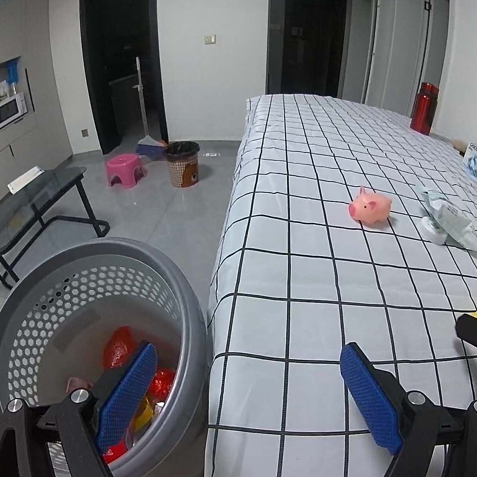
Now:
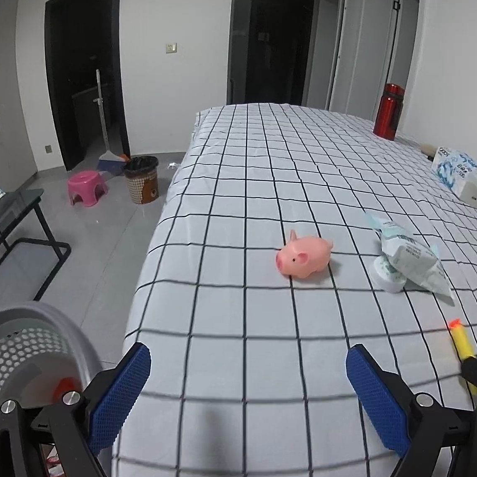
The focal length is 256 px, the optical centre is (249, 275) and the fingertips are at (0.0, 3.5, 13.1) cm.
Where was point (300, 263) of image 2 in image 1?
[369, 209]
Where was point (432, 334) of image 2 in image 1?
[469, 279]
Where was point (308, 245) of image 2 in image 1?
[374, 197]
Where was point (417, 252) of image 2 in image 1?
[455, 212]
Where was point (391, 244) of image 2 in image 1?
[435, 203]
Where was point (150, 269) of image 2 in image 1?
[241, 209]
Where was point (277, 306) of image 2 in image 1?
[354, 240]
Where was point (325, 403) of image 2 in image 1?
[401, 310]
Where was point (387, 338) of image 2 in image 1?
[436, 274]
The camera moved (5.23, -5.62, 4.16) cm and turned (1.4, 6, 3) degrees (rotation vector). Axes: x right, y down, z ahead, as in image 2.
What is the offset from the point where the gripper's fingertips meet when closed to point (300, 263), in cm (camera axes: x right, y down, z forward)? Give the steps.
Match in image 1: (369, 209)
Lens distortion: too large to triangulate
Depth ≈ 20.4 cm
Right of the camera = (x - centre x) · depth / focal length = (300 - 249) · 20.4 / 256 = 4.1 cm
Down from the camera = (y - centre y) · depth / focal length = (263 - 275) · 20.4 / 256 = -1.0 cm
Offset = (right, down, depth) - fingertips = (4.1, -1.0, 20.4) - (0.0, 3.5, 13.1) = (4.1, -4.5, 7.3) cm
Would closing now pinch that exact spot? no
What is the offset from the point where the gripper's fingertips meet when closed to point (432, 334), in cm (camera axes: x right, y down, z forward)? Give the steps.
Match in image 1: (469, 279)
Lens distortion: too large to triangulate
Depth ≈ 18.3 cm
Right of the camera ≈ 16.5 cm
Down from the camera ≈ 5.4 cm
Offset = (right, down, depth) - fingertips = (16.5, 5.4, 18.3) - (0.0, 3.5, 13.1) = (16.5, 1.9, 5.2) cm
Would closing now pinch that exact spot? no
